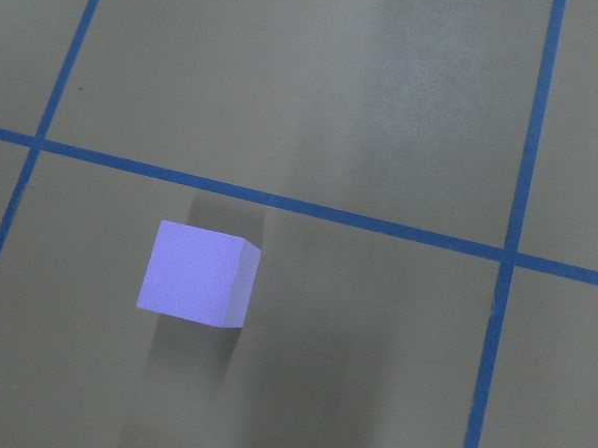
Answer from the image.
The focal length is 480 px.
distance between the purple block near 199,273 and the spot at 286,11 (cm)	24.7
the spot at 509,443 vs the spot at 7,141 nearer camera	spot at 509,443
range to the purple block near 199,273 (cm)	31.9
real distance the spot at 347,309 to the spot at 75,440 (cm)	23.1
